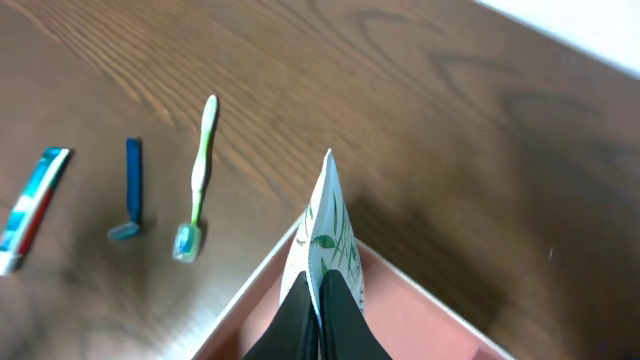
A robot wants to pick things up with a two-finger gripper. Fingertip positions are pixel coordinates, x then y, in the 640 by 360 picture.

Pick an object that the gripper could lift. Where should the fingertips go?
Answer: [[187, 173], [217, 174]]

